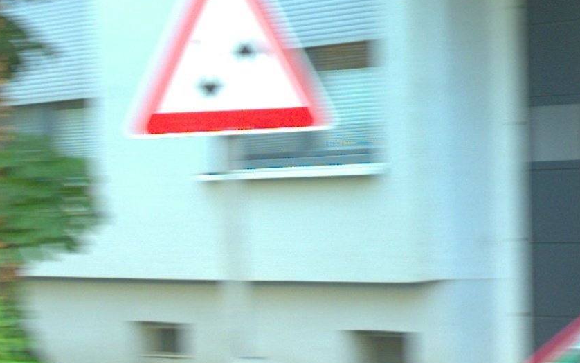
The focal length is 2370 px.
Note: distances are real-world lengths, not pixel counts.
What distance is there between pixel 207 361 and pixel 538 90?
13.2 ft

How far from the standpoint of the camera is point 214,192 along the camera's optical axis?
18457 mm

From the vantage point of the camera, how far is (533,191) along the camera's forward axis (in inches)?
649

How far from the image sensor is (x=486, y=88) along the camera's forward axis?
1643 cm

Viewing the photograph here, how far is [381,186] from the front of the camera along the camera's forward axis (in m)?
16.8

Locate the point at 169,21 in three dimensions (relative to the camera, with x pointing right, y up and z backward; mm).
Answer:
(-963, 1261, -18937)

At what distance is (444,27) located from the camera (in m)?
16.3

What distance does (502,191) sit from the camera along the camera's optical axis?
16.4 metres

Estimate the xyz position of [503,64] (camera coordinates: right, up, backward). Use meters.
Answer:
(1.48, 0.80, -16.47)

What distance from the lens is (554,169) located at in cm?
1643

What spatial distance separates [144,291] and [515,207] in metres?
4.23

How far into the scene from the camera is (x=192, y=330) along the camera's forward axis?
63.5 ft

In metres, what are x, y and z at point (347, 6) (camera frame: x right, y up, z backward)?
(0.42, 1.26, -17.28)

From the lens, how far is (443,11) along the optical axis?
16.3m
